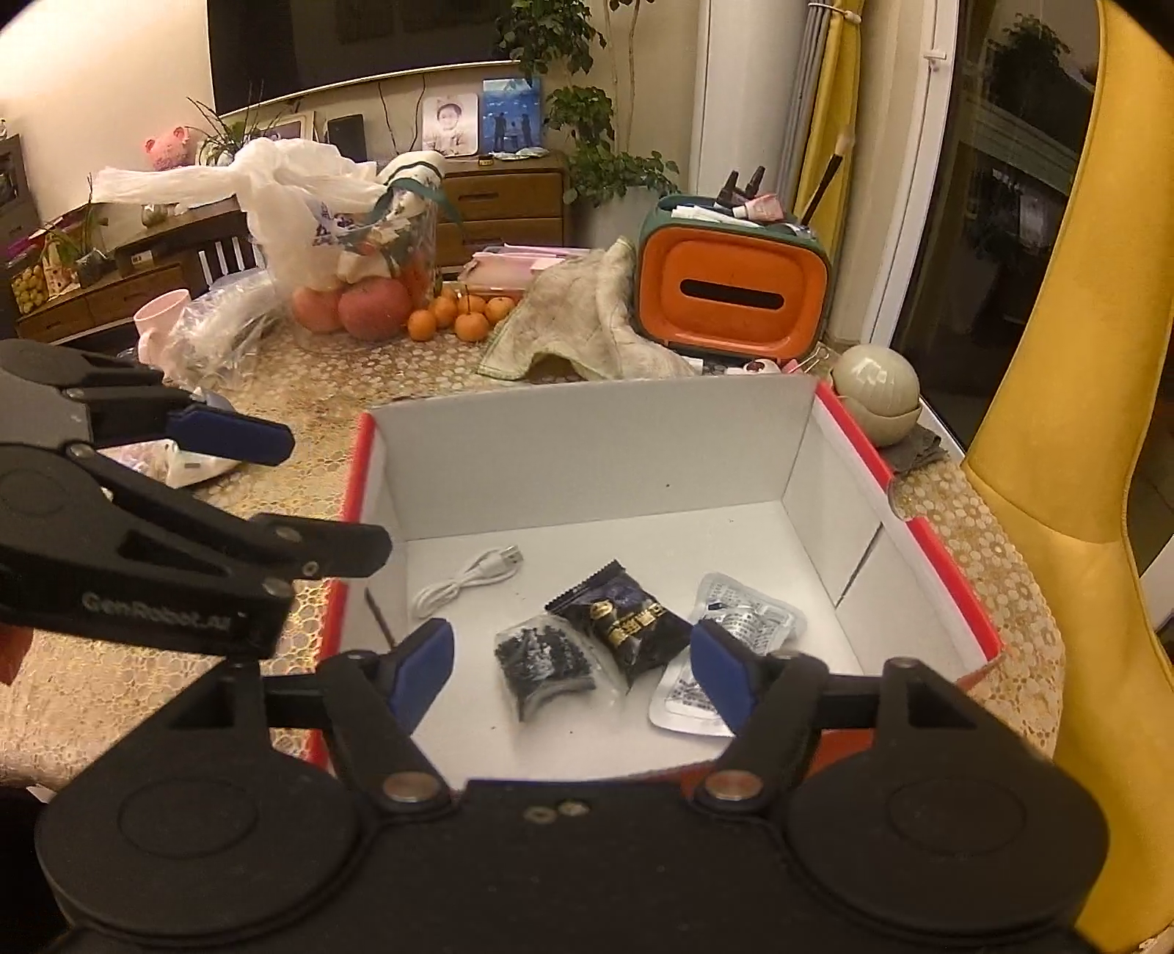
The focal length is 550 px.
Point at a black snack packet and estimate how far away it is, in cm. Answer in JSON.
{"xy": [624, 624], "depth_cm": 28.0}
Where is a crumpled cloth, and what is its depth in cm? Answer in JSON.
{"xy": [588, 323], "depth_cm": 54.2}
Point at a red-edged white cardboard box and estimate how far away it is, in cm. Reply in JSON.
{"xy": [588, 441], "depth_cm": 32.8}
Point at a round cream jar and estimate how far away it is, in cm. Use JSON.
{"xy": [877, 386], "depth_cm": 40.2}
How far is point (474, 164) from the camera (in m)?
1.457
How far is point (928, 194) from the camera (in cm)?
103.6
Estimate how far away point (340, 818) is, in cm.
4.7
